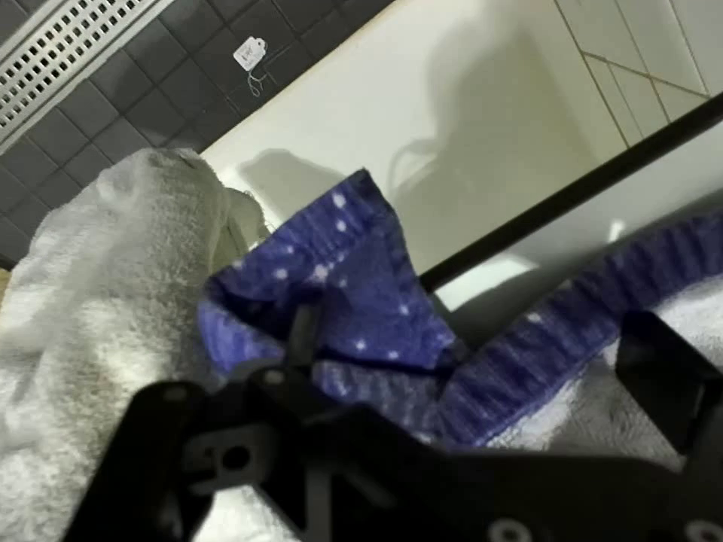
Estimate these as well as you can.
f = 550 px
From the viewpoint of this photo, the fluffy whitish towel located at x=109, y=324 is 19.2 centimetres away.
The camera is separated from the floor drain located at x=27, y=98 by 64.8 centimetres.
Comparing how far the spot at x=519, y=415 and the spot at x=500, y=212 are from the camera, the farther is the spot at x=500, y=212.
The depth at the spot at x=471, y=342 is 16.9 centimetres.
The distance between the lens and the spot at x=225, y=140 is 68.1 centimetres.
In this image, the depth of the spot at x=489, y=343 is roughly 15.3 centimetres.
